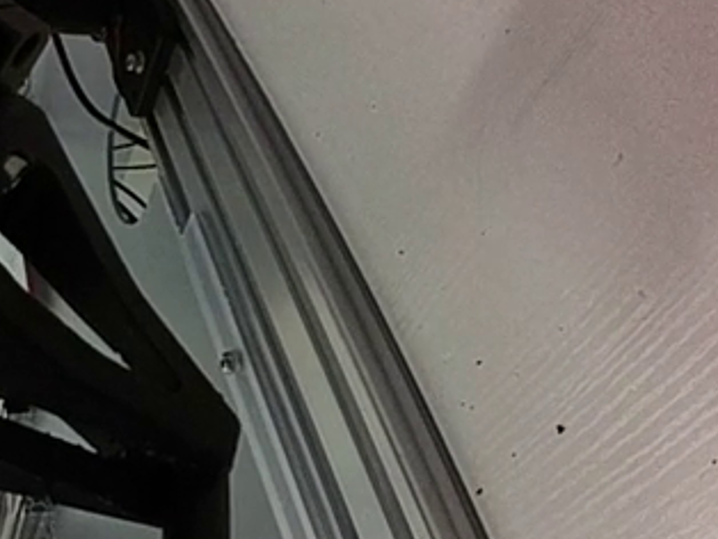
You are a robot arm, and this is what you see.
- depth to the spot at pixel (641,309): 199 millimeters.
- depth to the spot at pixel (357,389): 284 millimeters.
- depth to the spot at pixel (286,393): 323 millimeters.
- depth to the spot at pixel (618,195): 205 millimeters.
